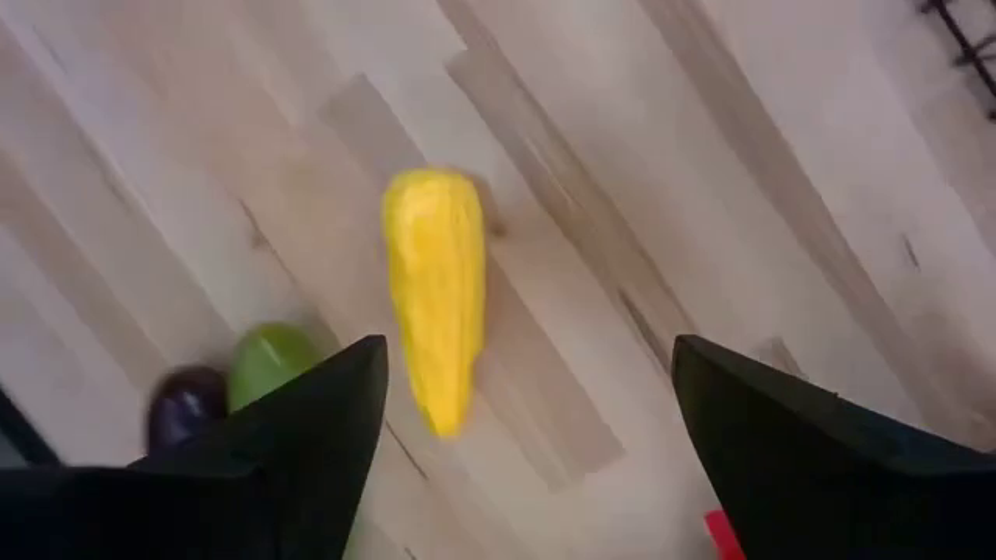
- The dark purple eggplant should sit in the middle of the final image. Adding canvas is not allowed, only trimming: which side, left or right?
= right
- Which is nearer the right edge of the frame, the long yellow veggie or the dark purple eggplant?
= the long yellow veggie
